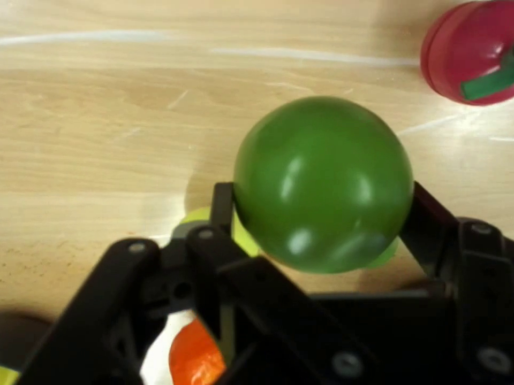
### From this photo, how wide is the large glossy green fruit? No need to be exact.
6 cm

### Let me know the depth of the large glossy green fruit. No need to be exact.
13 cm

